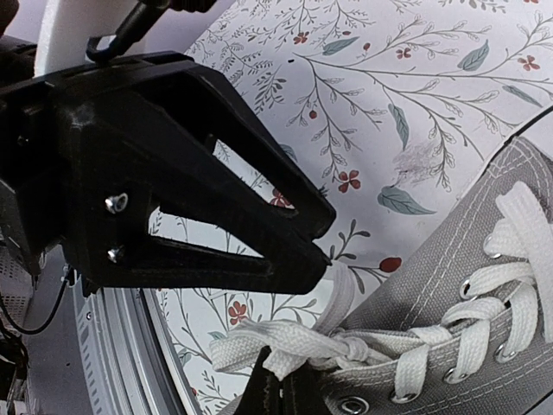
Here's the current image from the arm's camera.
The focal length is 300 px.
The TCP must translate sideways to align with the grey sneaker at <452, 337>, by 4.3 cm to the right.
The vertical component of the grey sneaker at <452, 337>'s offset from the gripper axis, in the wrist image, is 3.1 cm up.
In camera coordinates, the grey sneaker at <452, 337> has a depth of 6.0 cm.
